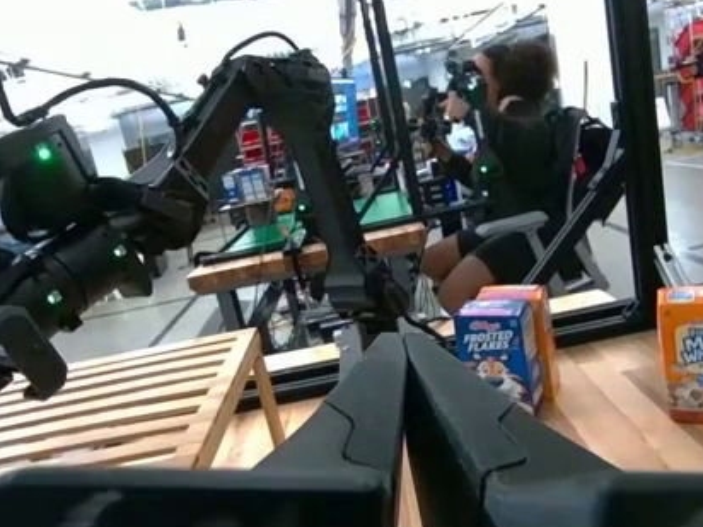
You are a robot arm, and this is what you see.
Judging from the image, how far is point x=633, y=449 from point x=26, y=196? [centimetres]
Close to 53.9 centimetres.

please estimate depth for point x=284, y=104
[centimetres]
Around 60.0 centimetres.

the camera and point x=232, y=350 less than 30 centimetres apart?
No

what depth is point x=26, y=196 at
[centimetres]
The camera is 37.8 centimetres from point x=26, y=196.

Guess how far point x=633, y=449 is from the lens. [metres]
The depth is 0.497 metres.

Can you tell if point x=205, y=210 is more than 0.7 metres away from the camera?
No

